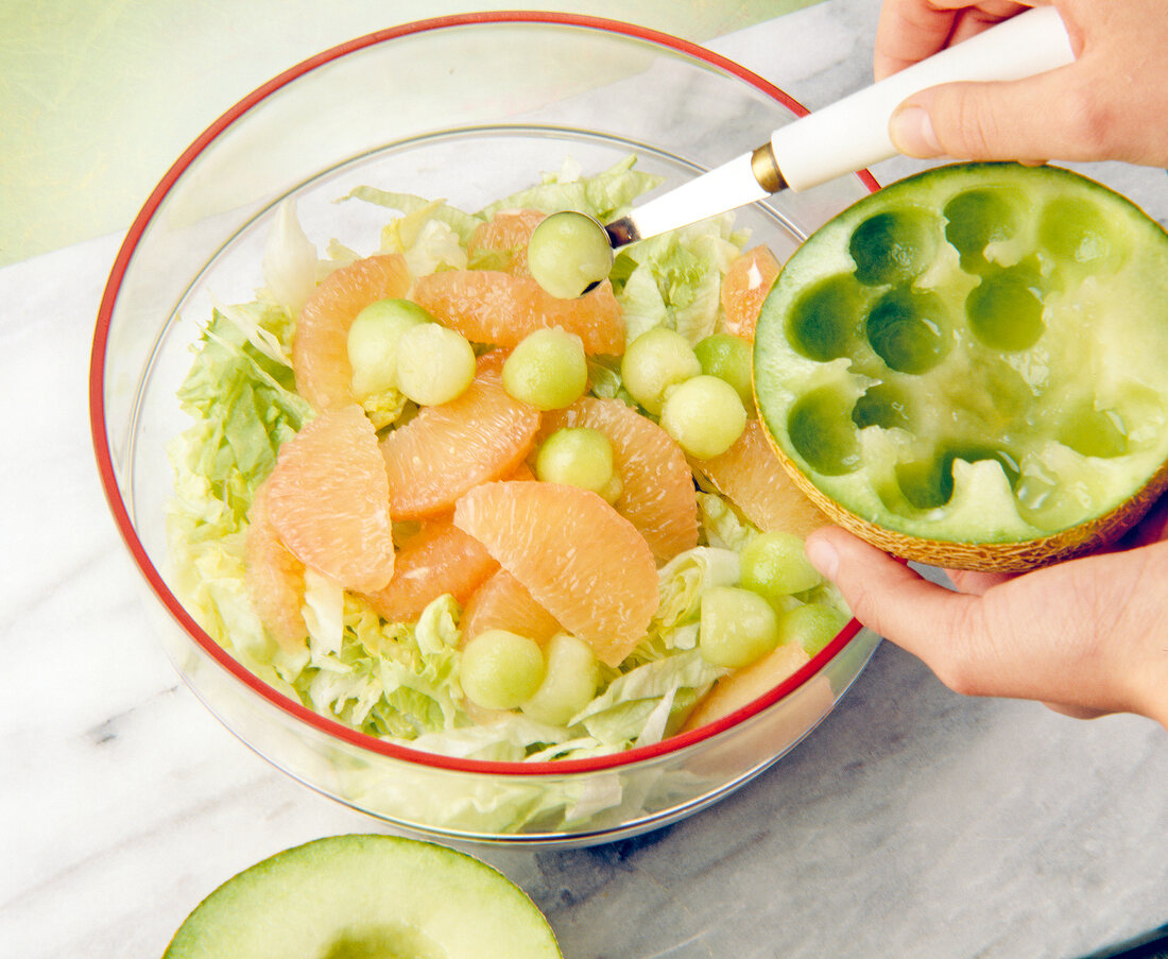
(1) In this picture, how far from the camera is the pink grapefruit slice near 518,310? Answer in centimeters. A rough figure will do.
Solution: 44 centimeters.
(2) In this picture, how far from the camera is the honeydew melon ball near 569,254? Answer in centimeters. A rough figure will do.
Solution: 44 centimeters.
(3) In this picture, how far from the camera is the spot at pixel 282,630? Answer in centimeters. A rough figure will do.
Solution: 43 centimeters.
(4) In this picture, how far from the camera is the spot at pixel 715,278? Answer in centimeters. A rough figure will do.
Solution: 48 centimeters.
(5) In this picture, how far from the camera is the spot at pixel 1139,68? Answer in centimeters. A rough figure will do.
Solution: 36 centimeters.
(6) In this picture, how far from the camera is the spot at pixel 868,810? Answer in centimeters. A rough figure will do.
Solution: 45 centimeters.
